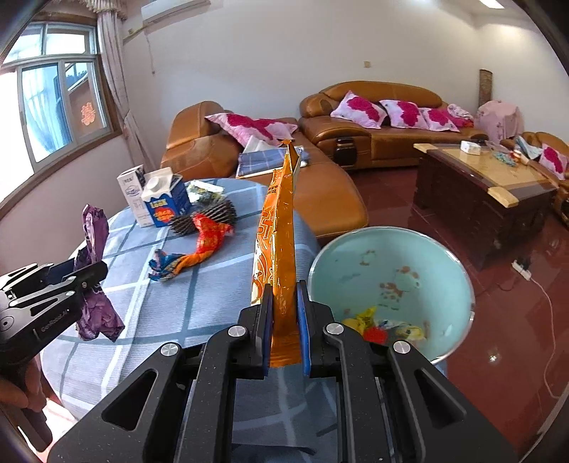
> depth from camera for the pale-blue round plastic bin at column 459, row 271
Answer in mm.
217 millimetres.
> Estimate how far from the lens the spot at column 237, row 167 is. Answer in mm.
1243 millimetres.
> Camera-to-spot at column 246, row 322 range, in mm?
85 millimetres.
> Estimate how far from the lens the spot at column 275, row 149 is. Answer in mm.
1262 millimetres.
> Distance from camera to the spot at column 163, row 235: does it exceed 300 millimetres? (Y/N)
Y.
